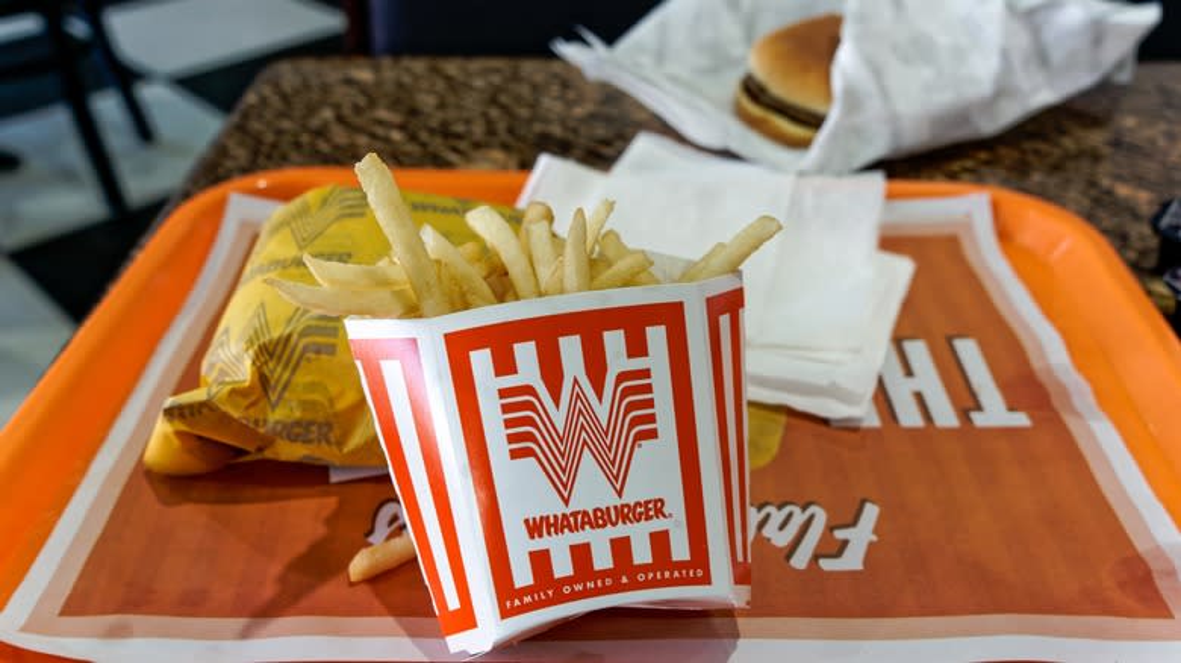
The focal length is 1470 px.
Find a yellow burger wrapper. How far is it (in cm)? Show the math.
Position in the image: (289, 347)
Endpoints: (208, 471), (405, 192)
Span in the image = √((405 − 208)² + (471 − 192)²) = 342 px
Real span ≈ 11.9 cm
Depth = focal length × real span ÷ span in the image = 1470 × 11.9 ÷ 342 = 51.1 cm
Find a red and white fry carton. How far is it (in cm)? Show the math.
Position in the image: (567, 454)
Endpoints: (388, 457), (745, 445)
Span in the image = √((745 − 388)² + (457 − 445)²) = 357 px
Real span ≈ 10.6 cm
Depth = focal length × real span ÷ span in the image = 1470 × 10.6 ÷ 357 = 43.6 cm
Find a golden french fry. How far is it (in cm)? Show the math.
Position in the image: (401, 233)
Endpoints: (365, 155), (439, 314)
Span in the image = √((439 − 365)² + (314 − 155)²) = 175 px
Real span ≈ 5.1 cm
Depth = focal length × real span ÷ span in the image = 1470 × 5.1 ÷ 175 = 42.8 cm
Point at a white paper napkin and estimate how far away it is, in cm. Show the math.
Position in the image: (785, 279)
Endpoints: (545, 155), (888, 342)
Span in the image = √((888 − 545)² + (342 − 155)²) = 391 px
Real span ≈ 16.4 cm
Depth = focal length × real span ÷ span in the image = 1470 × 16.4 ÷ 391 = 61.7 cm
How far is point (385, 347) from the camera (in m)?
0.423
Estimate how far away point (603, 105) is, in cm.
78.6
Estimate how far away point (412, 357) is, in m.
0.422
